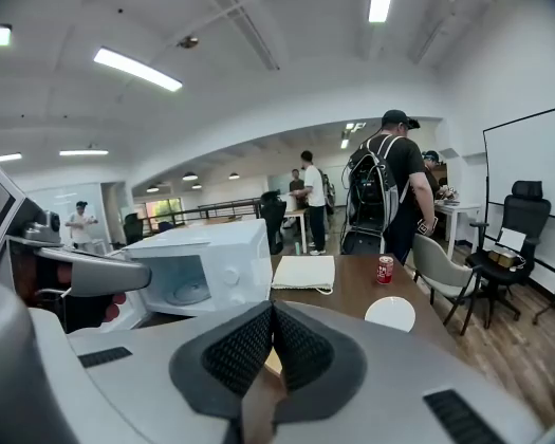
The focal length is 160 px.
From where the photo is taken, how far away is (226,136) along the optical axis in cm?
252.5

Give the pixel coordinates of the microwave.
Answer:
(201, 267)

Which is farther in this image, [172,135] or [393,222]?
[172,135]

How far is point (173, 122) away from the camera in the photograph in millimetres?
2634

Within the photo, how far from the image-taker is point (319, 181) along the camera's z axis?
98.51 inches

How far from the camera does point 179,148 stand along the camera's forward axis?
2813 millimetres

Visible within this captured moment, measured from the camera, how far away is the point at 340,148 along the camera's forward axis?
414.2 cm

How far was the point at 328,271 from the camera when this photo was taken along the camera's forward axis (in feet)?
2.005

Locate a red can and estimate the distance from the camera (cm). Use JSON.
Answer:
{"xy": [385, 270], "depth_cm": 47.6}

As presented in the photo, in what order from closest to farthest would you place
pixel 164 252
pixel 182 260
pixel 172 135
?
pixel 164 252
pixel 182 260
pixel 172 135

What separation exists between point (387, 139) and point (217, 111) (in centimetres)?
281.2

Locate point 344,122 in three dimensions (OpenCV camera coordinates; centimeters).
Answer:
(99.4, -147.9, 206.0)

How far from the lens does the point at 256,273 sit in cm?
37.6

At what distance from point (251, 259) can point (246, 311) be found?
25.6 centimetres

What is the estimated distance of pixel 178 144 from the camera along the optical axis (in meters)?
2.787

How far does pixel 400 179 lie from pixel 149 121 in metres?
4.389

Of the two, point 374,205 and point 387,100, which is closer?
point 374,205

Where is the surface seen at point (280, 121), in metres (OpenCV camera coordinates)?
(0.056, -1.567, 2.242)

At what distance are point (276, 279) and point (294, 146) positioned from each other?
4468 mm

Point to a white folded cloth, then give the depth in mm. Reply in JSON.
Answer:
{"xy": [303, 272], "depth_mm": 636}
